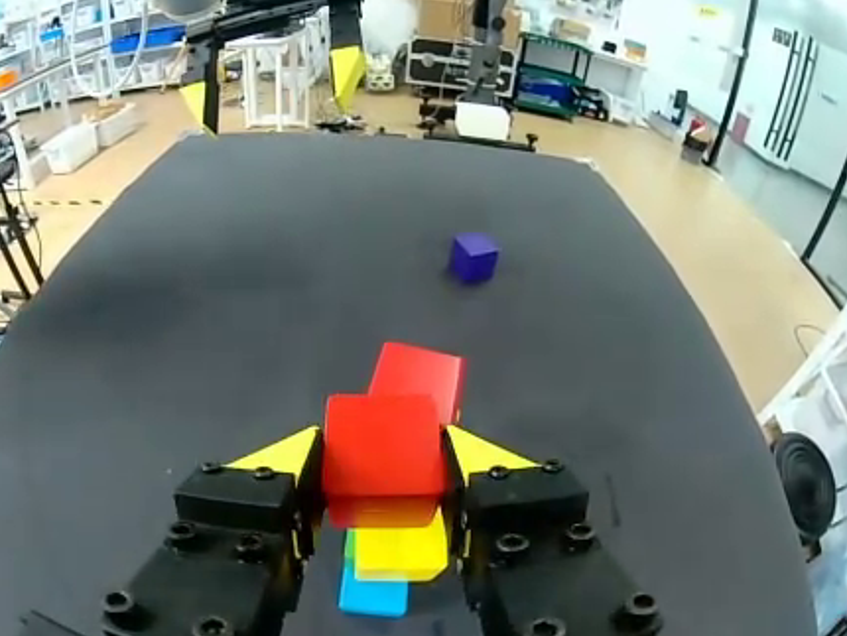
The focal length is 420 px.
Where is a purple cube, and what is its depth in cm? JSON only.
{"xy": [473, 256], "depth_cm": 34.8}
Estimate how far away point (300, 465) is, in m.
0.079
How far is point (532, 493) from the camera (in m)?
0.067
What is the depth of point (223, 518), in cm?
6.2
